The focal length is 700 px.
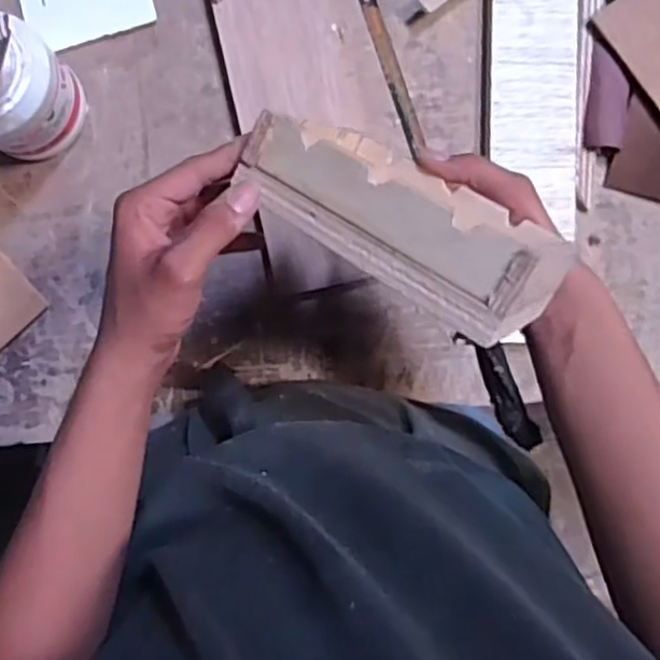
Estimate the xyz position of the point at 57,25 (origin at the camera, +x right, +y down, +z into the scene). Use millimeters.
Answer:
(-254, -285, 594)

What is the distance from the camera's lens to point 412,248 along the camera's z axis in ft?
1.128

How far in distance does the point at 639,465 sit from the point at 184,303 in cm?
27.1

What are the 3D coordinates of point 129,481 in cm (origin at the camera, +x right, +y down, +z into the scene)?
(-11.4, 8.3, 39.6)

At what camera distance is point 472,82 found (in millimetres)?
645

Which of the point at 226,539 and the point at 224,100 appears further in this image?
the point at 224,100

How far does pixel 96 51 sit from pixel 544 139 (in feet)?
1.368

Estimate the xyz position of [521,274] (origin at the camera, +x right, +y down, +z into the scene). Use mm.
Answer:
(82, -27, 323)

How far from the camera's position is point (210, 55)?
0.621 metres

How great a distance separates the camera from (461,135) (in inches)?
25.51

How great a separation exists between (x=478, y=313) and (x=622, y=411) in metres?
0.155

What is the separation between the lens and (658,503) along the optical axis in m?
0.430

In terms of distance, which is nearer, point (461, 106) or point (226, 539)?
point (226, 539)

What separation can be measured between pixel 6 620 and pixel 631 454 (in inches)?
13.66

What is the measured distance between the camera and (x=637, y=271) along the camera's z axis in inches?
26.78

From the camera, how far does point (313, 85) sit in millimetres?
618

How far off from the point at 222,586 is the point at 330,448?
11.5cm

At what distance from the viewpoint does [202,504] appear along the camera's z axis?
38.2cm

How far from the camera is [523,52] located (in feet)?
2.087

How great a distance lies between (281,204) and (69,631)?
0.244m
